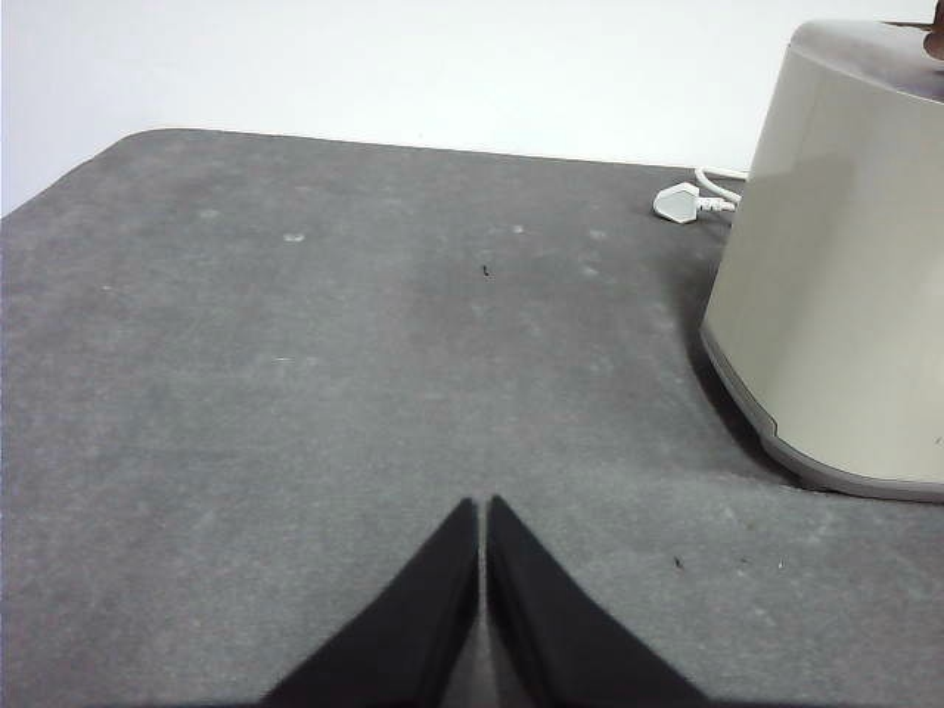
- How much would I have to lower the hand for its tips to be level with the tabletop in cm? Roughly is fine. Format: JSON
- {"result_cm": 12}
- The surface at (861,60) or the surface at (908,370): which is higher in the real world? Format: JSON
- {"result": "surface at (861,60)"}
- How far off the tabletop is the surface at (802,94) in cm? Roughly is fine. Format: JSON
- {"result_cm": 16}
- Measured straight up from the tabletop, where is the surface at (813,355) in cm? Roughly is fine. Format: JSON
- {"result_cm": 7}
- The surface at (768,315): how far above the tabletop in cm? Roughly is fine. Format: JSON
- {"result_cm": 7}
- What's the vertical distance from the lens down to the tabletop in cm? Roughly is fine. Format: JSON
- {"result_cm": 21}
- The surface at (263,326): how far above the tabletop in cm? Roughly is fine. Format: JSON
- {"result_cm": 0}
